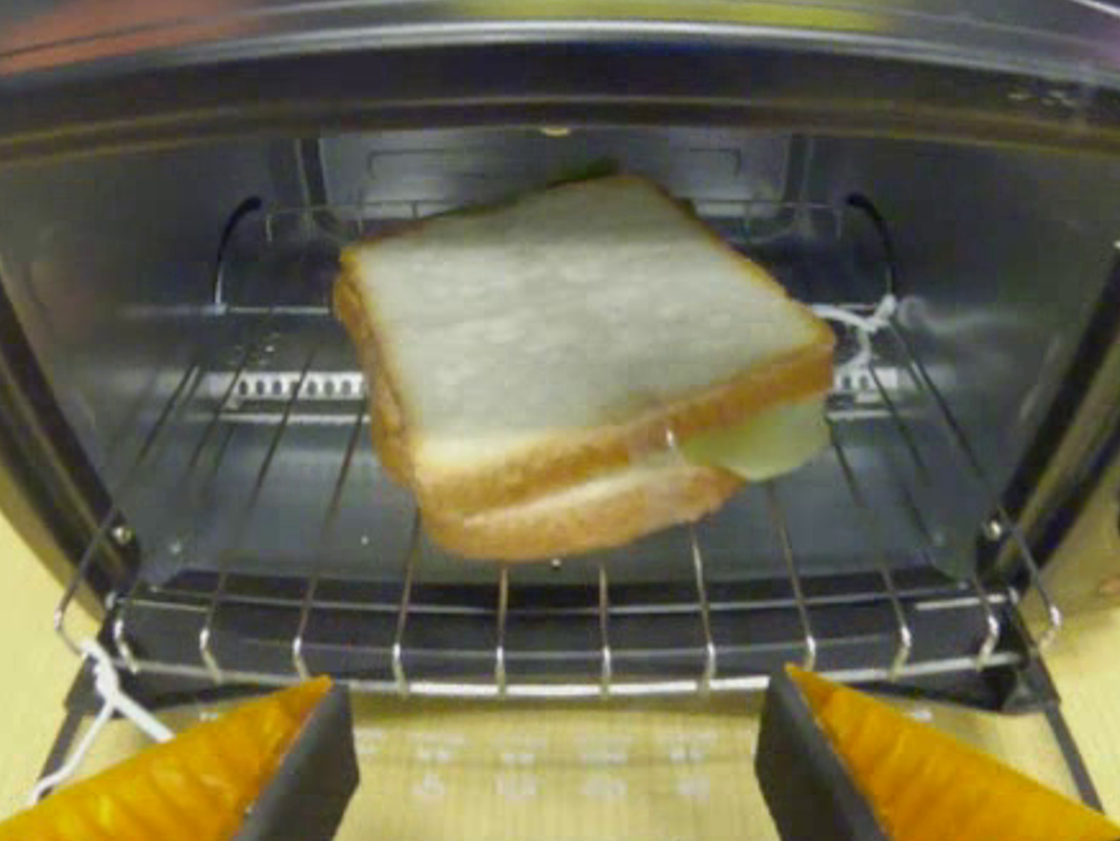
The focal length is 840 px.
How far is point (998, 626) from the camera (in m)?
0.188
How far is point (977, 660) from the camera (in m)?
0.181
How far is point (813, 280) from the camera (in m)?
0.291
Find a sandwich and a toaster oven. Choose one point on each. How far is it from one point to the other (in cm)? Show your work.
Sandwich: at (598, 360), depth ≈ 17.9 cm
Toaster oven: at (1064, 206), depth ≈ 16.6 cm
Difference across the image ≈ 11.6 cm
Depth difference = 17.9 − 16.6 = 1.3 cm
Distance = √(difference across the image² + depth difference²) = √(11.6² + 1.3²) = 11.7 cm
